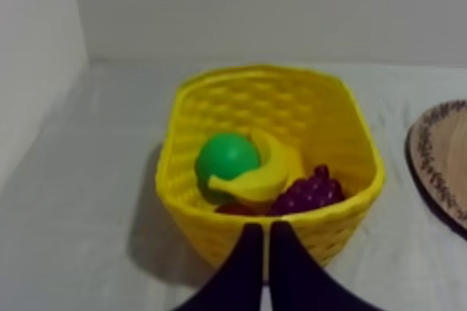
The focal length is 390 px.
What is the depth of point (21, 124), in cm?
48.8
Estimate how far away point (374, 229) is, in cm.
39.8
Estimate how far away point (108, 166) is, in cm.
47.7
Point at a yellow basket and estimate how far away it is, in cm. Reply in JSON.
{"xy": [221, 102], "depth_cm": 46.1}
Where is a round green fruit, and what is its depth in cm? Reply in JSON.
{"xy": [225, 158], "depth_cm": 39.9}
